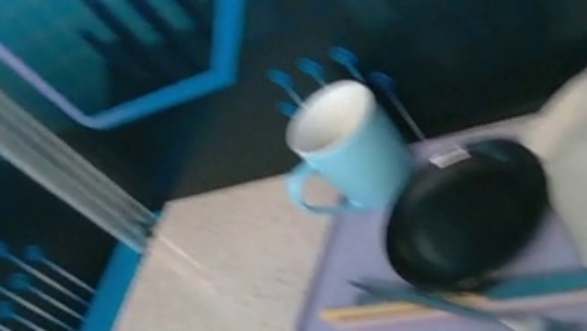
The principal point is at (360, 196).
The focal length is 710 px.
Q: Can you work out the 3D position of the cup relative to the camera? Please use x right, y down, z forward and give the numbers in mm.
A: [-14, -45, 594]
